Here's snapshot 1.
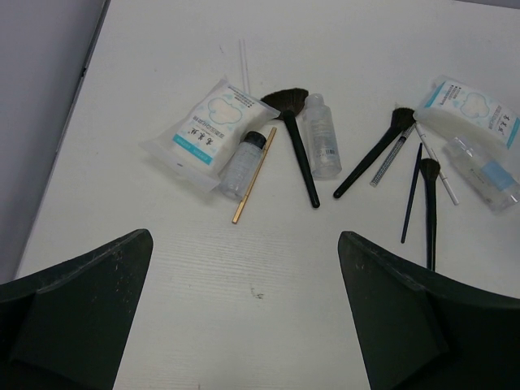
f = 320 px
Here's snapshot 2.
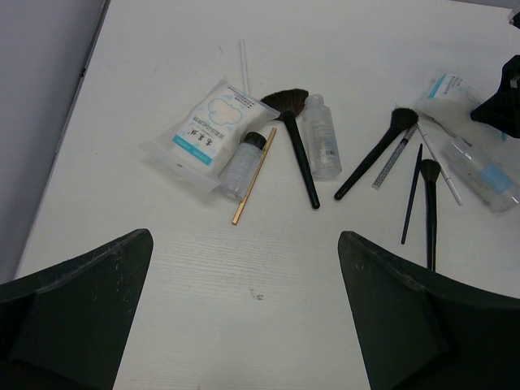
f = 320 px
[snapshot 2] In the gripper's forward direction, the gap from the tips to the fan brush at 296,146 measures two hundred fifty-three millimetres.
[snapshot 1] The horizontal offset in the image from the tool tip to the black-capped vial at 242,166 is fourteen millimetres to the left.
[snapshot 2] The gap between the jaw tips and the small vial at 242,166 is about two hundred fifty-eight millimetres.
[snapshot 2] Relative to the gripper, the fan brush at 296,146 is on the right.
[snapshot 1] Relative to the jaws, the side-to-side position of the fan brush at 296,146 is fifty-nine millimetres to the right.
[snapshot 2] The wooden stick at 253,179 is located two hundred seventy-two millimetres from the end effector's fingertips.
